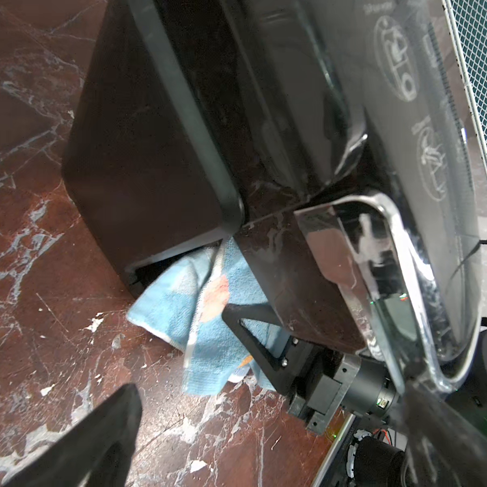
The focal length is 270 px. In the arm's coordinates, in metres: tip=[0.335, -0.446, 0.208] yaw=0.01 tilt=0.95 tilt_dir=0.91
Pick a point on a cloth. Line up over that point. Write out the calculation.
Cloth: at (179, 308)
Going straight down, the gripper lands at: (127, 344)
Offset right in the image ≈ 0.024 m
Offset up in the image ≈ 0.028 m
Image right, in the arm's axes = (cos(yaw), sin(yaw)) = (cos(0.01), sin(0.01)) = (1.000, 0.010)
Image up, in the arm's axes = (-sin(yaw), cos(yaw)) = (-0.010, 1.000)
Move = offset right × image right + offset up × image up = 0.024 × (1.000, 0.010) + 0.028 × (-0.010, 1.000) = (0.024, 0.028) m
New position = tip + move = (0.335, -0.446) + (0.024, 0.028) = (0.359, -0.418) m
Distance to move = √(0.024² + 0.028²) = 0.037 m
Lined up already (within 0.02 m)? 0.037 ≥ 0.02, so no
